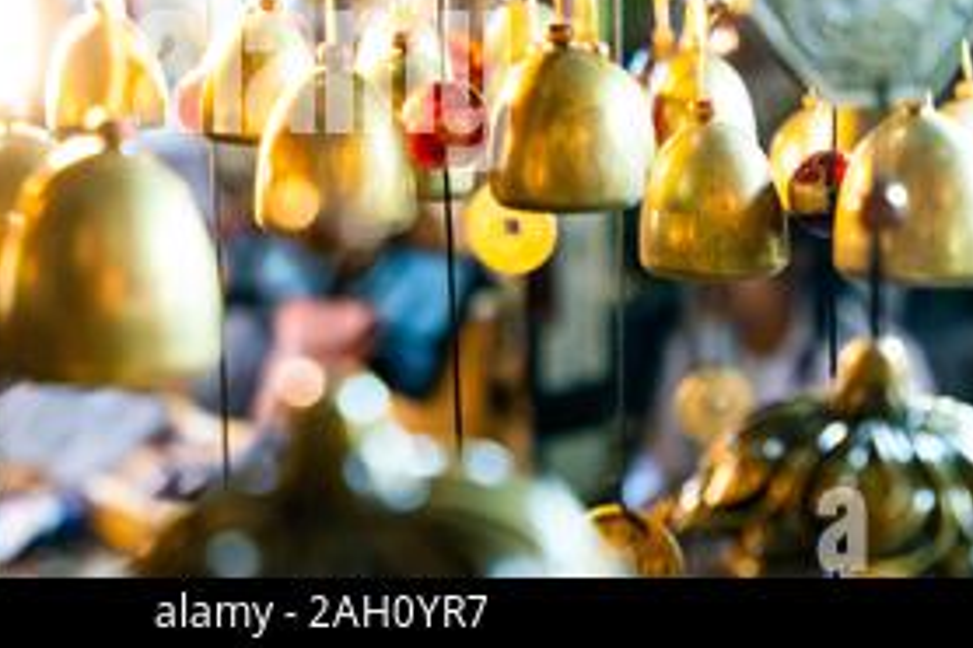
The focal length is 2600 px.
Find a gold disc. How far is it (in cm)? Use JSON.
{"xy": [509, 236], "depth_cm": 61.6}
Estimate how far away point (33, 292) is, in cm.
38.2
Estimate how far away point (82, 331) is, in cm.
37.9
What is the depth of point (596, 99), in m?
0.505
